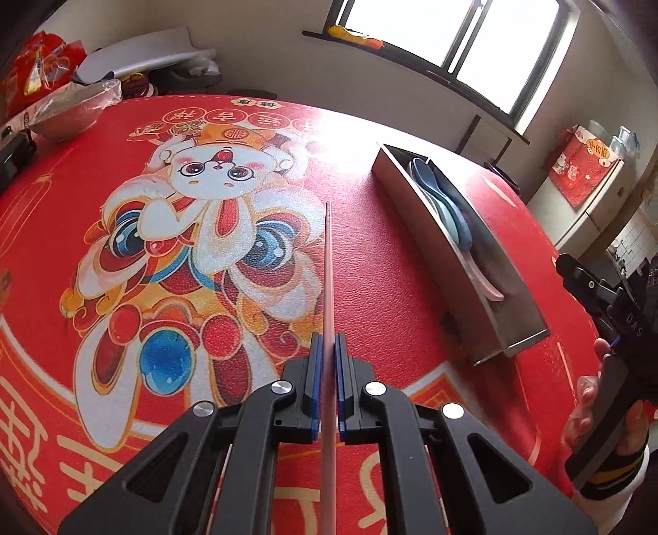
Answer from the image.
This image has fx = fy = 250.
Q: What's the range from the camera to the pink chopstick seen at x=328, y=272 in inches?
A: 6.3 in.
Q: The spot at pixel x=530, y=248 vs the tabletop seen at x=391, y=255: is the first one nearer the camera? True or false?
A: False.
Q: How far does the camera sit from the spot at pixel x=436, y=235 in inches?
A: 8.1 in.
Q: Tell me which of the spot at pixel x=164, y=245 and the spot at pixel x=322, y=81 sits nearer to the lens.
A: The spot at pixel x=164, y=245.
Q: Checking: how far is the spot at pixel x=218, y=204 from my camera right now in inches?
A: 7.8 in.
Q: how far apart the spot at pixel x=141, y=283 and the tabletop seen at x=391, y=255
Measure in inches.
A: 7.8 in.
Q: The spot at pixel x=443, y=324 is it farther from camera than the spot at pixel x=141, y=283? True or false?
A: True.
